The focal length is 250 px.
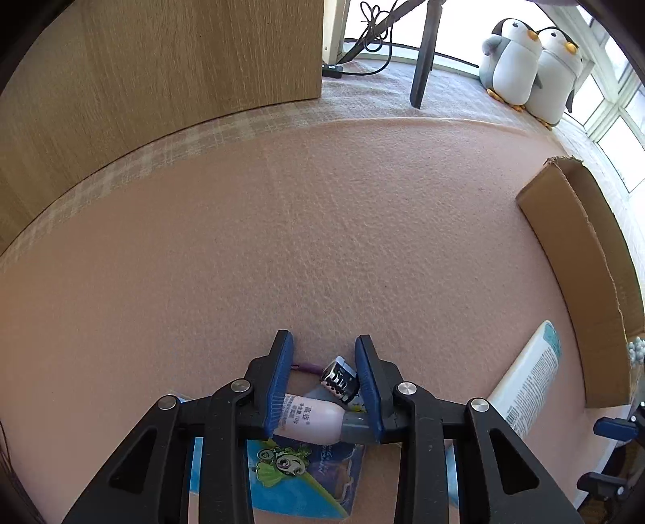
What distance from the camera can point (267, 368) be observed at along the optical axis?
89mm

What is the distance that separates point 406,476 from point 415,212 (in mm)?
156

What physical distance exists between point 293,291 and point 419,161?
15.0 centimetres

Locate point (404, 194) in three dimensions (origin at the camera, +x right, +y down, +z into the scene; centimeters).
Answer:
(5.9, -5.8, 16.6)

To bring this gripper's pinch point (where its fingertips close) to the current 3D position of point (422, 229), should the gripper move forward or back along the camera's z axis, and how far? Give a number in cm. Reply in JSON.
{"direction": "forward", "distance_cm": 2.6}

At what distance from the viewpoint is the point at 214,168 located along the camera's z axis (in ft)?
0.530

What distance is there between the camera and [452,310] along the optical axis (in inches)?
5.43

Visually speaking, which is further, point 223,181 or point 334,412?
point 223,181

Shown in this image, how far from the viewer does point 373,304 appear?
5.32 inches

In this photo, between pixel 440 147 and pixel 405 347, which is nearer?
pixel 405 347

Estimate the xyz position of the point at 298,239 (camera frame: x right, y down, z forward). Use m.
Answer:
(-0.015, -0.021, 0.145)

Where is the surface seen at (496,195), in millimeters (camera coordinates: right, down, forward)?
(162, -74, 183)

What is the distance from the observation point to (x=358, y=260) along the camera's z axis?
14.3 cm

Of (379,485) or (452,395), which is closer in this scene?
(379,485)

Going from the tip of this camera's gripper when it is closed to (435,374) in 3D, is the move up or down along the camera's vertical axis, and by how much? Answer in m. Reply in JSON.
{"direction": "down", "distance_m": 0.022}

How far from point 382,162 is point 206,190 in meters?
0.133

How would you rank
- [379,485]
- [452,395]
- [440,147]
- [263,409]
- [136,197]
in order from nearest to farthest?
1. [263,409]
2. [379,485]
3. [452,395]
4. [136,197]
5. [440,147]

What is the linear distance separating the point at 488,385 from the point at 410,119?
9.69 inches

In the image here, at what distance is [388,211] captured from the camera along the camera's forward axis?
159 millimetres

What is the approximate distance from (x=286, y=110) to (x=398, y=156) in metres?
0.114

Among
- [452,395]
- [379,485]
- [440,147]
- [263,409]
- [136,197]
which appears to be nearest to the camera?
[263,409]

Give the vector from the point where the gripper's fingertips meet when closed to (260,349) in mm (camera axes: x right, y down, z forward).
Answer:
(-32, 4, -10)

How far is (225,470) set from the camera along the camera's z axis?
0.043 m

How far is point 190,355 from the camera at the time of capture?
11.5cm

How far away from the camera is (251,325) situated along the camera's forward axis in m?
0.125

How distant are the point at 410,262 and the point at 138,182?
21.8 centimetres

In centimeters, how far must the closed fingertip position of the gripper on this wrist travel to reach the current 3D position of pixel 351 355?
1.8
